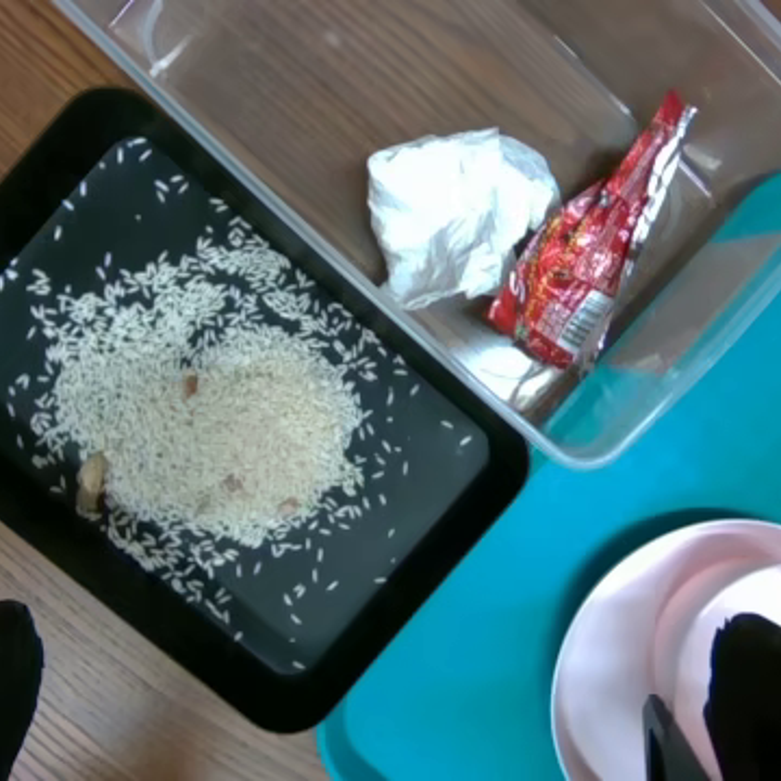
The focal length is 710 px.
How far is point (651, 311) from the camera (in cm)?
35.0
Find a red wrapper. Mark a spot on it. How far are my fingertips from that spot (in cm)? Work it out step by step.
Where the fingertips would meet: at (373, 642), depth ≈ 9.5 cm
Red wrapper: at (554, 304), depth ≈ 33.8 cm
Ahead = object depth - fingertip depth = 33.8 - 9.5 = 24.3 cm
Right of the fingertips ≈ 8.4 cm
Down from the fingertips ≈ -7.6 cm
Distance = √(ahead² + right² + down²) = √(24.3² + 8.4² + (-7.6)²) = 26.8 cm
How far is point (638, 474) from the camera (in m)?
0.373
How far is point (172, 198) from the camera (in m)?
0.352
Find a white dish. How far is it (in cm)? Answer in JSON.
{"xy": [602, 684], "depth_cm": 37.4}
